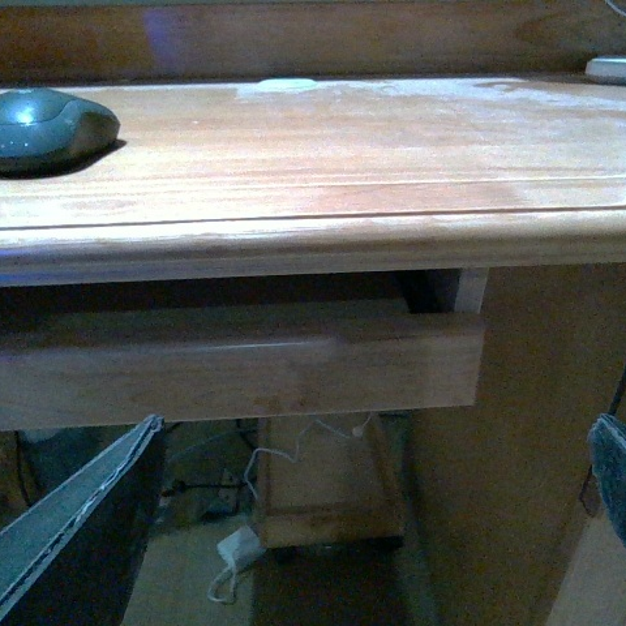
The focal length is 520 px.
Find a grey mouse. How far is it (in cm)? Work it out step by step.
Location: (28, 131)
Edges: (43, 89), (43, 174)
Apparent size = 174 − 89 = 85 px
Real size ≈ 4.6 cm
Distance from the camera = focal length × real size ÷ apparent size = 520 × 4.6 ÷ 85 = 28.1 cm
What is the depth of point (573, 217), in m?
0.221
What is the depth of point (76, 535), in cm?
7.0
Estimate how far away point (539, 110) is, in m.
0.440
